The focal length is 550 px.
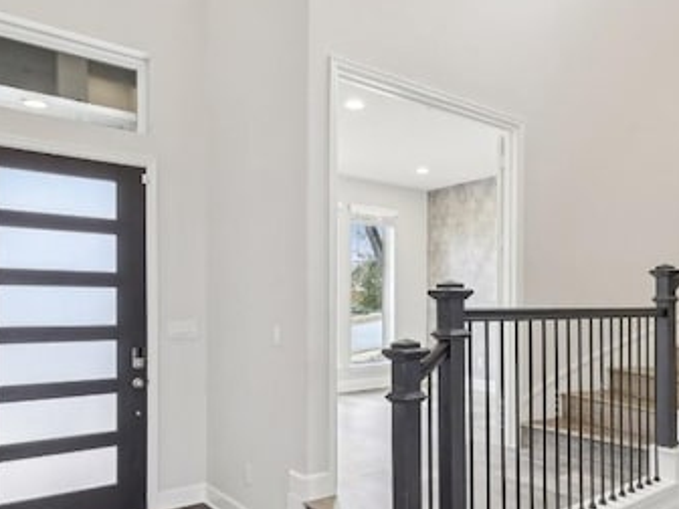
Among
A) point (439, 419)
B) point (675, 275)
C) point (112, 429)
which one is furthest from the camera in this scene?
point (112, 429)

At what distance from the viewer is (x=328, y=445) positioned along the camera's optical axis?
2.92 meters

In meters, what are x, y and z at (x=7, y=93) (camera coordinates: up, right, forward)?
(0.92, -1.93, 3.60)

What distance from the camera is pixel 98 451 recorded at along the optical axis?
3.56 metres

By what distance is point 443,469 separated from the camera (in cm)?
199

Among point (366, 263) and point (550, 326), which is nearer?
point (550, 326)

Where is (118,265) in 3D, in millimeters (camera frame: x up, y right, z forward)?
(-97, -1403, 3735)

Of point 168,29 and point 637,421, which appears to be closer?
point 637,421

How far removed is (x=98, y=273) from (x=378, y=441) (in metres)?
2.33

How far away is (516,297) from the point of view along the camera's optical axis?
12.6 ft

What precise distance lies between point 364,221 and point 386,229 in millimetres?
420

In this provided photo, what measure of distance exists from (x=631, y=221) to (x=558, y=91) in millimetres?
1203

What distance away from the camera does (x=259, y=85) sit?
3467 mm

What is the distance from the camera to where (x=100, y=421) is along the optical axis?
3.60 meters

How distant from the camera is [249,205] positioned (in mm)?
3527

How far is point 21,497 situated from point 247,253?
194cm

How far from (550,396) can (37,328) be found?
11.5ft

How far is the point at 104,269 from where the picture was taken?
145 inches

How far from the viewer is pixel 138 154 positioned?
3848mm

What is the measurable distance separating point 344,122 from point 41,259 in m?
2.69

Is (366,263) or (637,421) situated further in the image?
(366,263)

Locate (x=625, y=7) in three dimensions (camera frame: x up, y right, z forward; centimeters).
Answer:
(199, 234, 446)

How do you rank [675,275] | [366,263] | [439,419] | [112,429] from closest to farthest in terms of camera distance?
[439,419]
[675,275]
[112,429]
[366,263]
